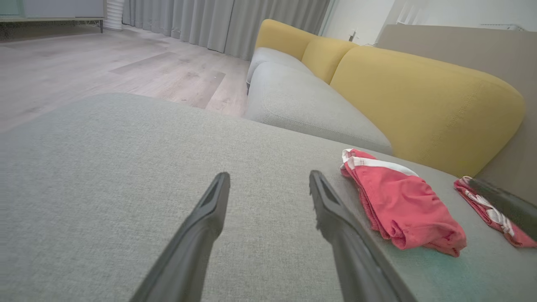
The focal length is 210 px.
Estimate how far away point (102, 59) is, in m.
1.601
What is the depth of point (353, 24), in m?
2.249
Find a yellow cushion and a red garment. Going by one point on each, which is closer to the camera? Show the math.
Yellow cushion: at (444, 109), depth ≈ 68.5 cm
Red garment: at (411, 218), depth ≈ 26.3 cm
Compare the depths: 26.3 < 68.5
Closer to the camera: red garment
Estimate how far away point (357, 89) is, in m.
1.249
